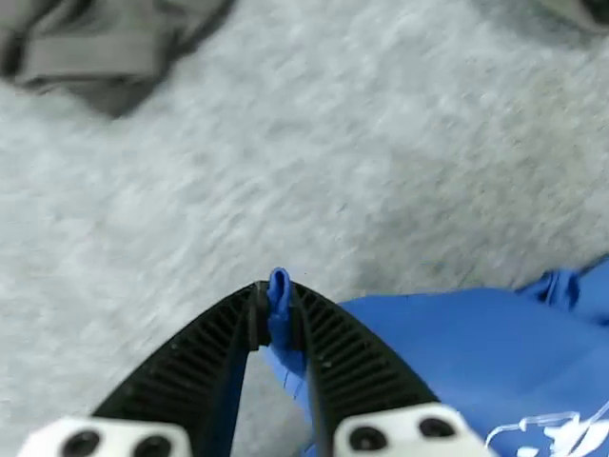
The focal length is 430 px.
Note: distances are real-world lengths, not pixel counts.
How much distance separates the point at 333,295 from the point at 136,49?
15.5cm

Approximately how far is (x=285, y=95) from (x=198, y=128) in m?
0.04

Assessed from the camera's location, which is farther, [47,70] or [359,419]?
[47,70]

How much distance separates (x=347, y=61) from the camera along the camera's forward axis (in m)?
0.20

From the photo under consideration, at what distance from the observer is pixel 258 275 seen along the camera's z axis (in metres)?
0.23

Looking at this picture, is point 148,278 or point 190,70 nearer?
point 190,70

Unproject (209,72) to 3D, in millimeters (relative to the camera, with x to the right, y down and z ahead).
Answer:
(-38, -70, 200)

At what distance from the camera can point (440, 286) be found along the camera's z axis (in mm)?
240

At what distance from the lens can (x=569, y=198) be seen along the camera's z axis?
22.7cm

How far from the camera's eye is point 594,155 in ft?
0.72

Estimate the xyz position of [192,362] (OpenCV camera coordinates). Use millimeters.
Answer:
(-22, 30, 94)

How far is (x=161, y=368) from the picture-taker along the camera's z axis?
0.09m

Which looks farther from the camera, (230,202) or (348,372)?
(230,202)

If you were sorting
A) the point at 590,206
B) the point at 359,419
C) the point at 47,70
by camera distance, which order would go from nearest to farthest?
the point at 359,419, the point at 47,70, the point at 590,206

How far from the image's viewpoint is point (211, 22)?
192 mm

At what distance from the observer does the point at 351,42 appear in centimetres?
19.7

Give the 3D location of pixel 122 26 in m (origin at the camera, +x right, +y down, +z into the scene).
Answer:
(-0.073, -0.085, 0.186)

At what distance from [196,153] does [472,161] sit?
5.41 inches

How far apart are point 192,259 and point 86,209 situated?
5.8 cm

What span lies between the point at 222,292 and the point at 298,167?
0.264 feet

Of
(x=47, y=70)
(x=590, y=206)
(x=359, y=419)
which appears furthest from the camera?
(x=590, y=206)

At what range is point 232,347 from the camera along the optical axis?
0.10 meters

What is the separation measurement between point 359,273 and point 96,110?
0.15 meters
